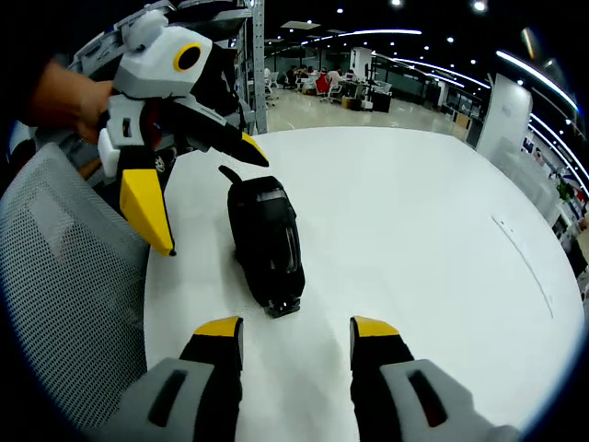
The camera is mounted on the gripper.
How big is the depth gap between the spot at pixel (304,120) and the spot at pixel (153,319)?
2729 millimeters
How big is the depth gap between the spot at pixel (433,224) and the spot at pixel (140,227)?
155 millimeters
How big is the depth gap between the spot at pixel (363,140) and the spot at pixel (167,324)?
296 millimeters
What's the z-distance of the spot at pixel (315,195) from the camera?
267 millimeters
